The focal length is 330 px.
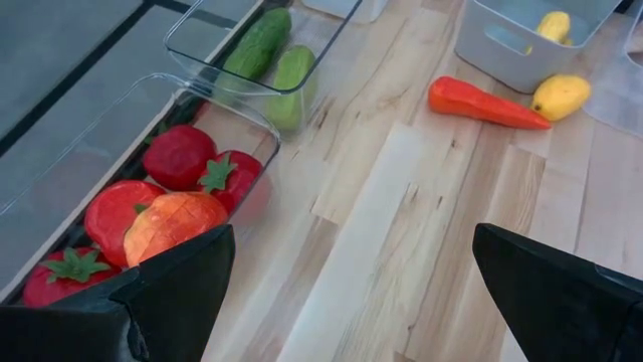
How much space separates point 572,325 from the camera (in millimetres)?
70

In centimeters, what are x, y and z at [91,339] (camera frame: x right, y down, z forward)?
(-3.7, 2.5, 5.1)

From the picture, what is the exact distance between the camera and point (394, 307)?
30.5cm

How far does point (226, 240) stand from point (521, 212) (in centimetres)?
34.1

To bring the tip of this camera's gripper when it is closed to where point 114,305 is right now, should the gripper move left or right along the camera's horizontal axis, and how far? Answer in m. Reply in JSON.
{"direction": "left", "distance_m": 0.048}

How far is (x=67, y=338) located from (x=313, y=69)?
293mm

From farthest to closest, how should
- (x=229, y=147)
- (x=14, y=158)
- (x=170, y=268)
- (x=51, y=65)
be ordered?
(x=51, y=65)
(x=14, y=158)
(x=229, y=147)
(x=170, y=268)

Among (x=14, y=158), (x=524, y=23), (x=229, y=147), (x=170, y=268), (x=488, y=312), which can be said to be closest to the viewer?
(x=170, y=268)

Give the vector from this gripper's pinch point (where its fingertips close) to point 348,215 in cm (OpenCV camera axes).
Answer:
(1.5, 1.4, 23.6)

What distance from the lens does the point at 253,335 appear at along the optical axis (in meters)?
0.297

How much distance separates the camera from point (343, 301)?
309mm

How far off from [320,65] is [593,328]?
1.386 ft

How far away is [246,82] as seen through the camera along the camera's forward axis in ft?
0.964

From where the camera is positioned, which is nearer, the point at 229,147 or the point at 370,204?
the point at 370,204

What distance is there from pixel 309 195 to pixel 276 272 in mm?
88

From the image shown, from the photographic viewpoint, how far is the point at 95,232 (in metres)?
0.277

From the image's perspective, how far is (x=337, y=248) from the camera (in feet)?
1.083

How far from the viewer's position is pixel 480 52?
1.337 feet

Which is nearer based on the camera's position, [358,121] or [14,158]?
[358,121]

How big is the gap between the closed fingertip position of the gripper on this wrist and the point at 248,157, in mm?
222

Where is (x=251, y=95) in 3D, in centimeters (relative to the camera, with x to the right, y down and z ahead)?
(-6.6, -8.1, 29.4)

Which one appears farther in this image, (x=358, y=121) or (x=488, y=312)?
(x=358, y=121)

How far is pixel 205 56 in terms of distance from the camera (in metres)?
0.393

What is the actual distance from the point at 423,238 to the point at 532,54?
0.793 feet

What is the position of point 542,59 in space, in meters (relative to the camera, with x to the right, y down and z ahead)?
(0.242, -0.139, 0.359)

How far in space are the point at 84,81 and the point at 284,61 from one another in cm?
173.5

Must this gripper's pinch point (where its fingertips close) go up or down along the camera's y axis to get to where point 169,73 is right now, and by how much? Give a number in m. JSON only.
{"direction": "up", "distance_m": 0.125}
